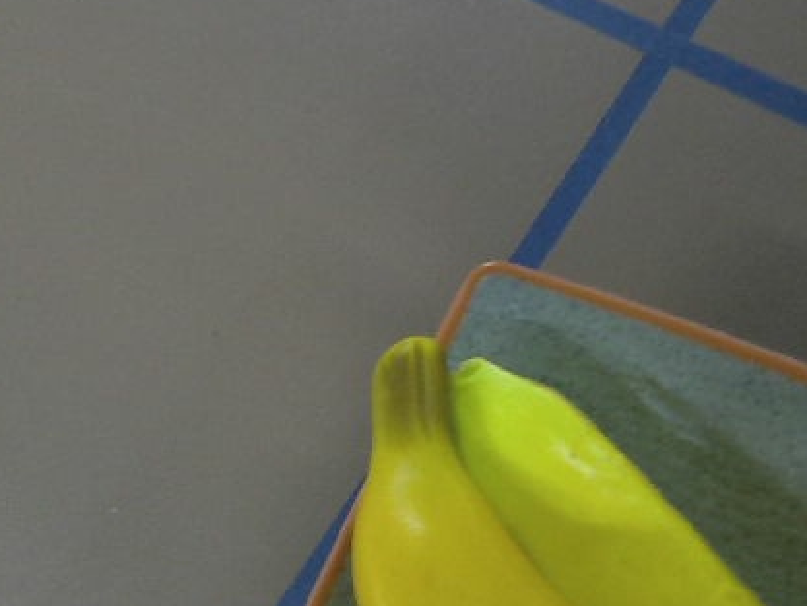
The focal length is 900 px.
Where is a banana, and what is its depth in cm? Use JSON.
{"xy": [613, 546], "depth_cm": 18.7}
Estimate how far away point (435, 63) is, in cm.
33.0
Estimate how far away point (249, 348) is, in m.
0.324
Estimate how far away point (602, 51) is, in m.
0.310
